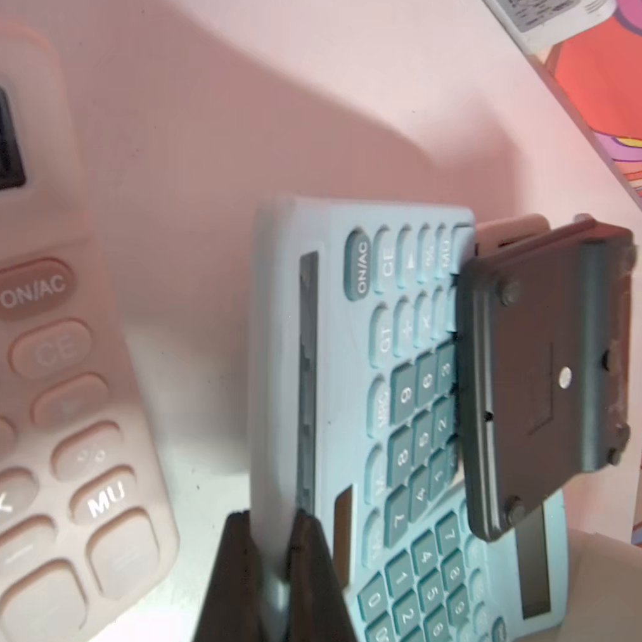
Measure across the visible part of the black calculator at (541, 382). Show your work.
Actual size ≈ 11.8 cm
Opposite edges: (537, 509), (547, 232)
Size in the image = √((547 − 537)² + (509 − 232)²) = 277 px
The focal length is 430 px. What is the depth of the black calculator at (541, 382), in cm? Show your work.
Depth = focal length × actual size ÷ size in the image = 430 × 11.8 ÷ 277 = 18.3 cm
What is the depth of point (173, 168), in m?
0.14
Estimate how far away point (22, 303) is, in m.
0.09
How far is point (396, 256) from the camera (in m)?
0.13
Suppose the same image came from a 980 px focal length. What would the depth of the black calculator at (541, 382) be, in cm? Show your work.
Depth = focal length × actual size ÷ size in the image = 980 × 11.8 ÷ 277 = 41.7 cm
